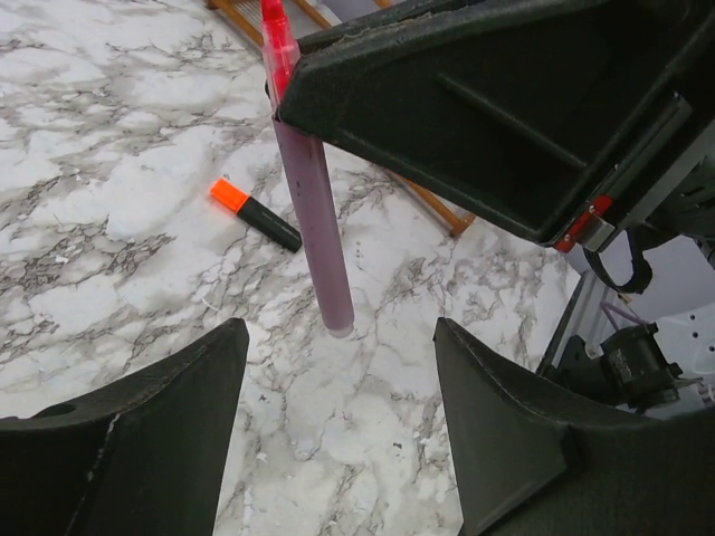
Q: For this photo, is the slim pink pen at <315, 201> or the stubby black marker at <258, 216> closer to the camera?
A: The slim pink pen.
Q: Camera-to-point at <334, 83> range? Answer in cm.
A: 9.2 cm.
Q: So how far is the stubby black marker at <258, 216> from the slim pink pen at <315, 201>? Answer in cm.
A: 35.2 cm.
Q: What is the distance between the camera and the point at <186, 514>? Answer in cm.
A: 9.6 cm.
Q: need distance the point at <111, 158> to the point at <186, 514>
Answer in cm.
A: 41.2 cm.
